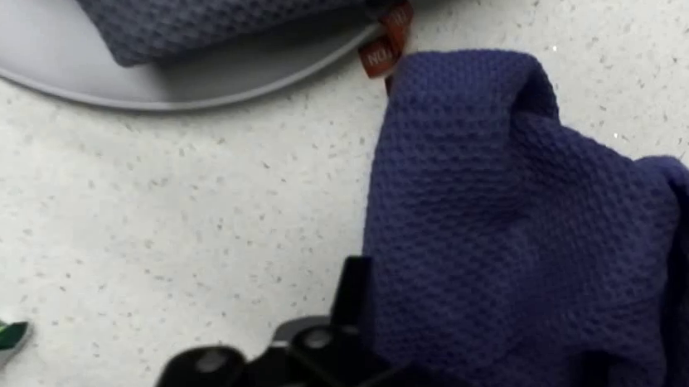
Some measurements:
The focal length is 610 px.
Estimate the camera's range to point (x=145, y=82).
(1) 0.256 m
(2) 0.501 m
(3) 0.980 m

1

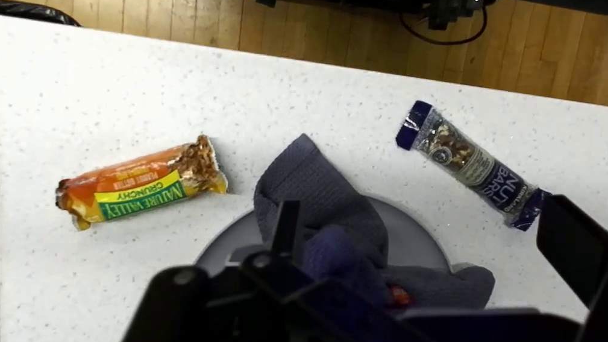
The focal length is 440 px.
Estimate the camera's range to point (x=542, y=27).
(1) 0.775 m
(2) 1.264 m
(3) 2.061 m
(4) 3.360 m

2

